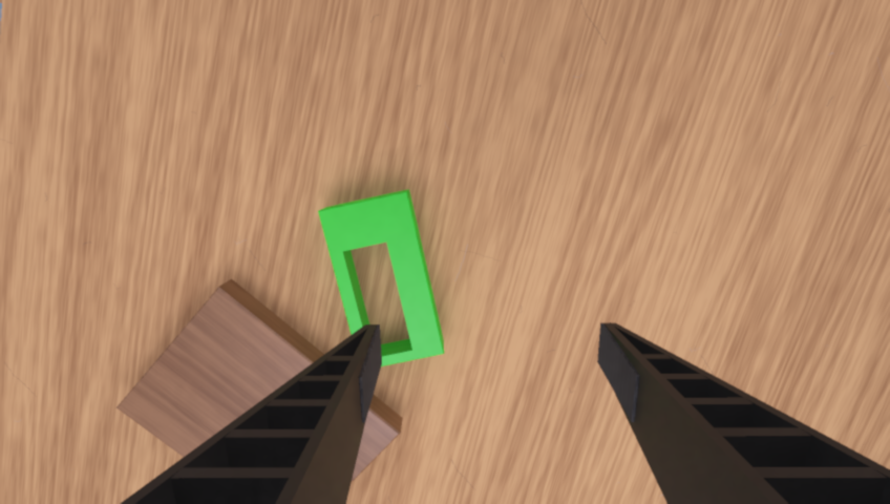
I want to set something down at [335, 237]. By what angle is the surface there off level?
approx. 0°
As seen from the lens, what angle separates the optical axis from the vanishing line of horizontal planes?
approx. 78°
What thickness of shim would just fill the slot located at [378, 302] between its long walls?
approx. 2 centimetres
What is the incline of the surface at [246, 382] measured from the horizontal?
approx. 0°
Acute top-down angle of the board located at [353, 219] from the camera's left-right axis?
approx. 78°
